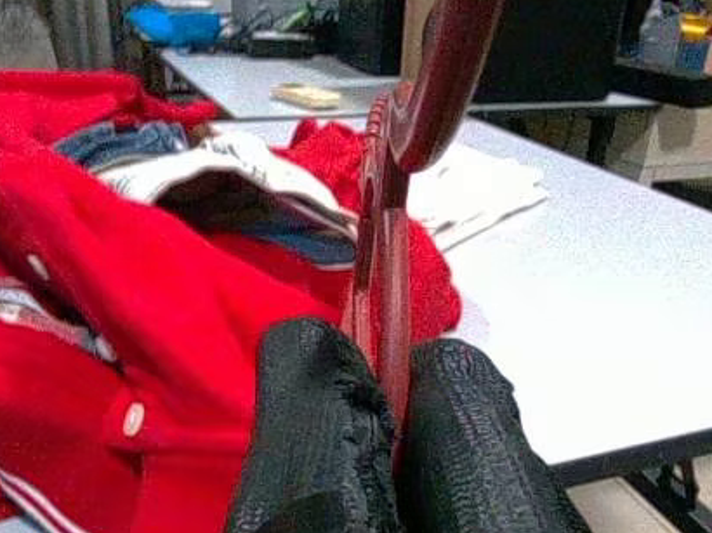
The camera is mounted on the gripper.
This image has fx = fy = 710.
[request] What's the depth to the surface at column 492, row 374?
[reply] About 3.2 inches
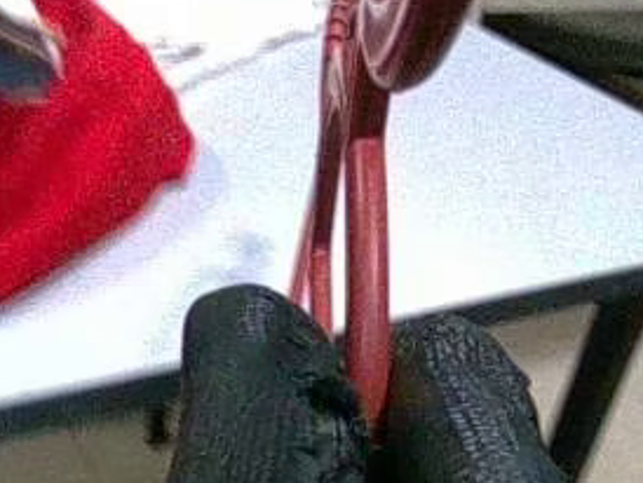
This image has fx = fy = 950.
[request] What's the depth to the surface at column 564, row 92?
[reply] About 24.8 inches
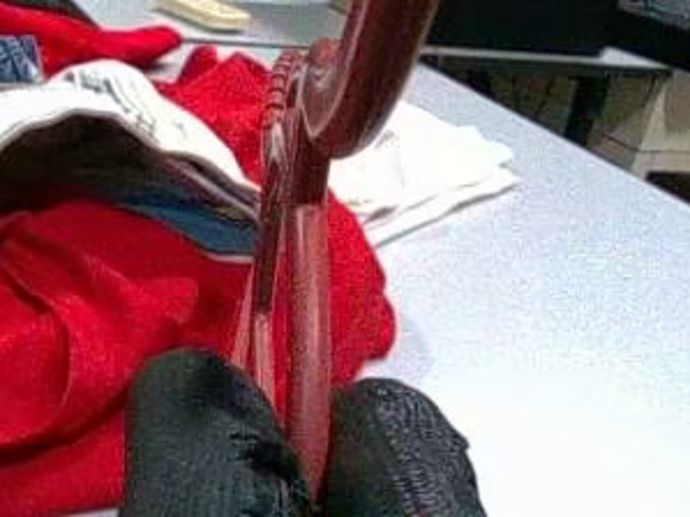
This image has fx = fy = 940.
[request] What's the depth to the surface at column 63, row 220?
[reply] About 13.7 inches
